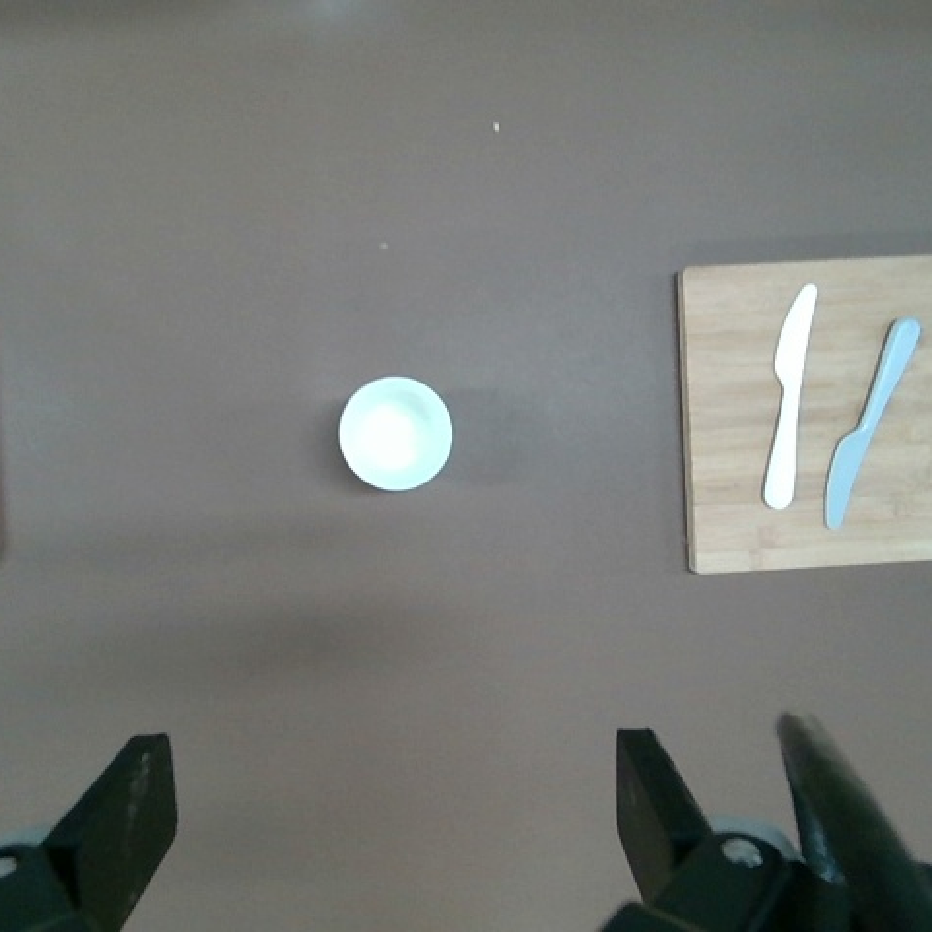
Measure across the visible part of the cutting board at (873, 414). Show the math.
Real size ≈ 23.9 cm
Opposite edges: (867, 258), (880, 562)
Size in the image = sqrt((880 - 867)^2 + (562 - 258)^2) = 304 px
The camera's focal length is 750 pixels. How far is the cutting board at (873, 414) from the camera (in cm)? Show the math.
Distance from the camera = focal length * real size / size in the image = 750 * 23.9 / 304 = 59.0 cm
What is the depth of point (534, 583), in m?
0.59
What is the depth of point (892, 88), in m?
0.58
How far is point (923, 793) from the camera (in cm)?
60.8
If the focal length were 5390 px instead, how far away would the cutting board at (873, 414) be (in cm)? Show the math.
Distance from the camera = focal length * real size / size in the image = 5390 * 23.9 / 304 = 423.8 cm
